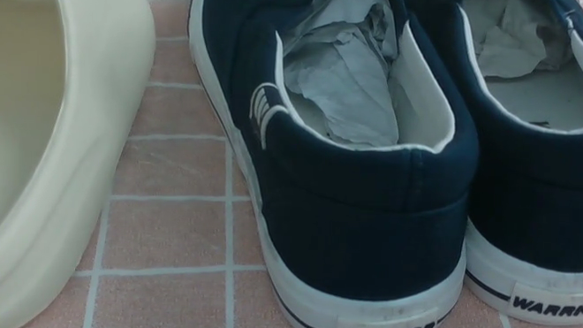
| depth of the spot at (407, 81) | 31.8cm |
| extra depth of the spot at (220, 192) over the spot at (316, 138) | 11.5cm |
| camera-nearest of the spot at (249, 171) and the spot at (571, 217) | the spot at (571, 217) |
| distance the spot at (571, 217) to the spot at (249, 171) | 12.9cm |
